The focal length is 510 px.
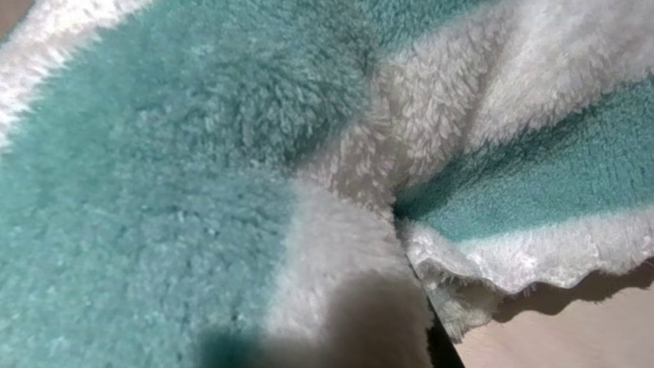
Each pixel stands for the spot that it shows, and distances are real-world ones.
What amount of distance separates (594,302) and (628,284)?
0.01 meters

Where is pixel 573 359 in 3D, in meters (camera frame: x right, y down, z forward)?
(0.062, 0.044, 0.129)

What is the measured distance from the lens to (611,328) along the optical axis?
13.3 cm

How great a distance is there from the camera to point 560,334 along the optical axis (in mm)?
133

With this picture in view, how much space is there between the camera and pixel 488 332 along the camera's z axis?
134 millimetres

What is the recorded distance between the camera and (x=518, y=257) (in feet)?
0.38

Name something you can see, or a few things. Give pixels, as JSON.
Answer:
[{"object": "cloth", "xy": [155, 195]}]

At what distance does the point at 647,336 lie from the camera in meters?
0.13

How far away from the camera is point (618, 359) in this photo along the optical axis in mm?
129

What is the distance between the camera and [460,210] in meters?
0.12

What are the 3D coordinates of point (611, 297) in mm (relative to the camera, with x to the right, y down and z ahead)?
(74, 30, 137)

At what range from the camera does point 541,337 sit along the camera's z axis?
0.434 feet
